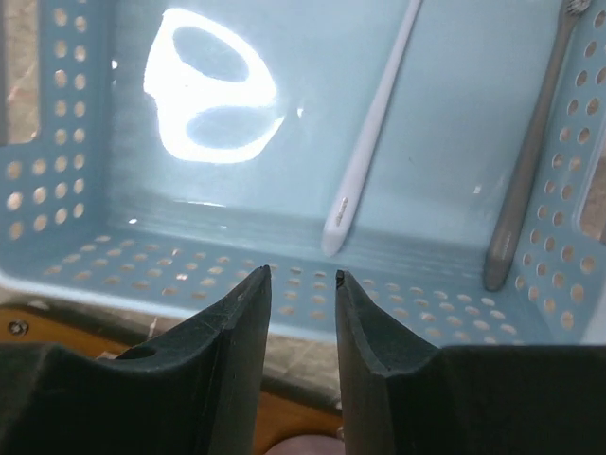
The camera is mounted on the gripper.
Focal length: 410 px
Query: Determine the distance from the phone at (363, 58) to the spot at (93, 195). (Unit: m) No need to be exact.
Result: Not visible.
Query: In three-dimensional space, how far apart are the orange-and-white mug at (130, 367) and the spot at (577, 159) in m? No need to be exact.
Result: No orange-and-white mug visible.
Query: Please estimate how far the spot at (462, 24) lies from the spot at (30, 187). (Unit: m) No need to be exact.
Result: 0.25m.
